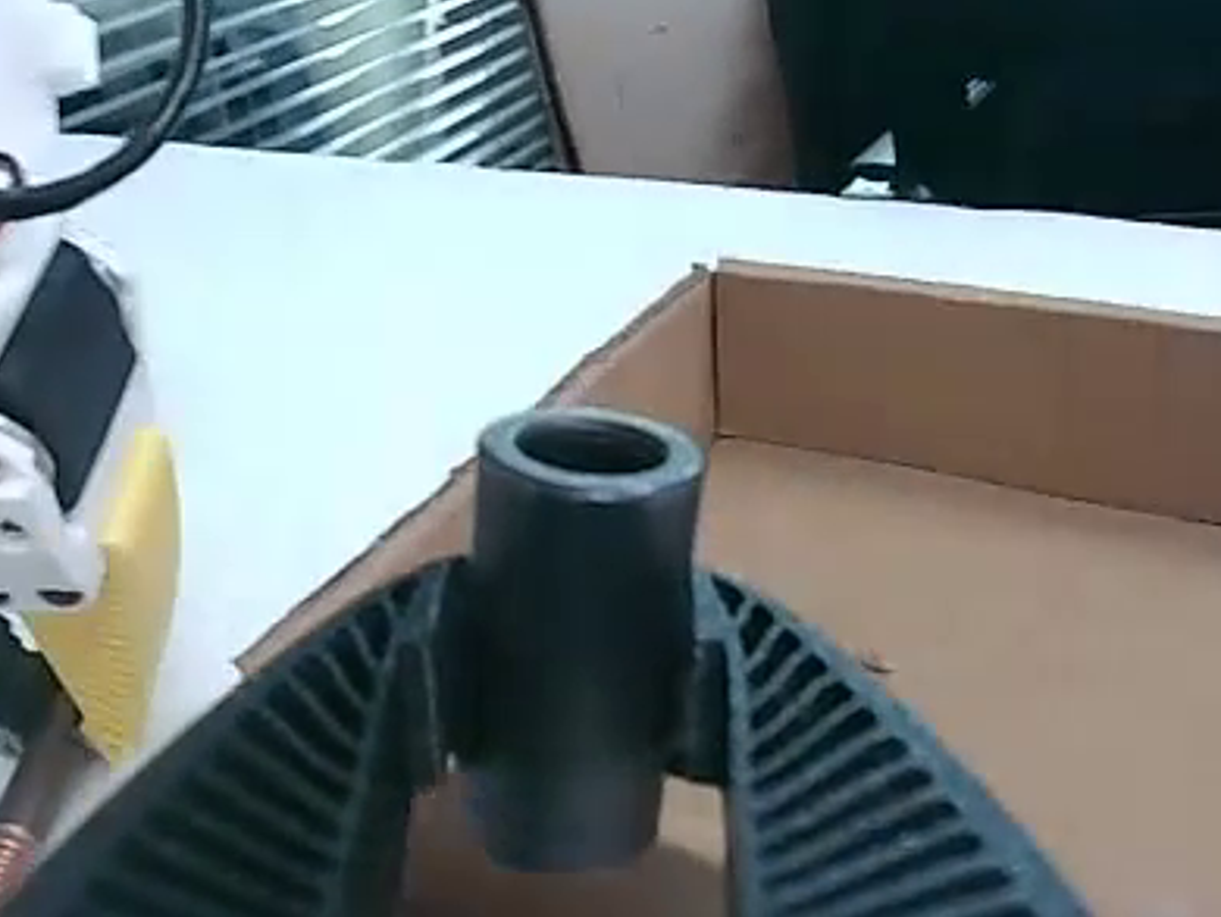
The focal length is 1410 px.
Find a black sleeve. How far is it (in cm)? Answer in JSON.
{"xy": [587, 633], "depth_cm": 11.0}
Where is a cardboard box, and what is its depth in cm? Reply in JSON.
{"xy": [1087, 589], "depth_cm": 26.5}
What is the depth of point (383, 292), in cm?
44.5
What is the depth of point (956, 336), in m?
0.286
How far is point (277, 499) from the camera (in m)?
0.332
